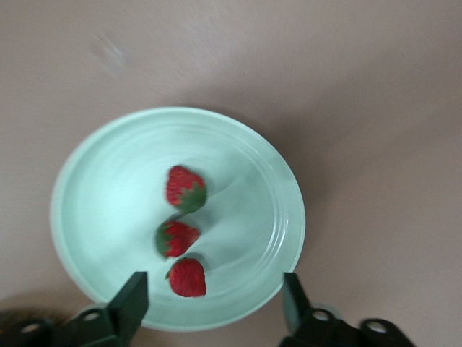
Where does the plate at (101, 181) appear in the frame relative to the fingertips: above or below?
Above.
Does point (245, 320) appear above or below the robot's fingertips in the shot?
Below.
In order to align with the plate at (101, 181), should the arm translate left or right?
Left.
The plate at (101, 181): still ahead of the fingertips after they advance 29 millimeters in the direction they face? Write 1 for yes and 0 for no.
1
